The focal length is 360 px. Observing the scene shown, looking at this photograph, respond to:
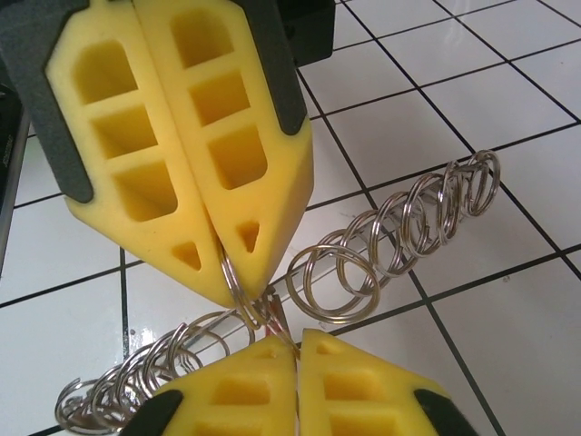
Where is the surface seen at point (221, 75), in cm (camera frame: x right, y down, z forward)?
(-1.4, -2.9, 7.0)

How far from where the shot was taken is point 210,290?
0.074 metres

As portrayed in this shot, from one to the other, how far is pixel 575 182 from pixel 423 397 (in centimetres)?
29.7

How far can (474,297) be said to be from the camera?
23.4 cm

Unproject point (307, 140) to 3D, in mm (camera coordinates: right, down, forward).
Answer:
(4, -17, 74)

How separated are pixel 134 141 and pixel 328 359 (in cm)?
6.2

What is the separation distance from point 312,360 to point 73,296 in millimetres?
257

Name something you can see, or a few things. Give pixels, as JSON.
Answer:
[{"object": "keyring", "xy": [414, 223]}]

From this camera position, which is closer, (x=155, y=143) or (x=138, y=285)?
(x=155, y=143)

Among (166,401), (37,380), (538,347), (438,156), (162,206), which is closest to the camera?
(166,401)

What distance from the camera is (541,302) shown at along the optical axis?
22.7cm

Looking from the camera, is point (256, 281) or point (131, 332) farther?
point (131, 332)

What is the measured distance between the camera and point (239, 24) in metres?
0.069

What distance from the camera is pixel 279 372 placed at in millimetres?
70

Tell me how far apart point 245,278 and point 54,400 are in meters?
0.231

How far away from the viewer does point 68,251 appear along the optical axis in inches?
11.42

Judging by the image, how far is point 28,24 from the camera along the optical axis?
6.9cm

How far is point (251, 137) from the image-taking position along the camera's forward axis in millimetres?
73
